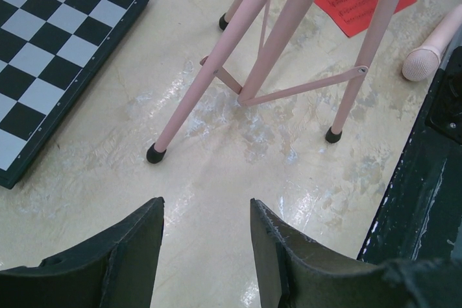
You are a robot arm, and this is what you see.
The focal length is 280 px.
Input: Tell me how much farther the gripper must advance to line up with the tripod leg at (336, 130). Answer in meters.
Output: Approx. 0.192 m.
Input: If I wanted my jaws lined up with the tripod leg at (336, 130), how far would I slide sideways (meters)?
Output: Right 0.161 m.
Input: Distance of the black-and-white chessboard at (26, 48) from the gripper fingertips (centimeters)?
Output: Approx. 32.8 cm.
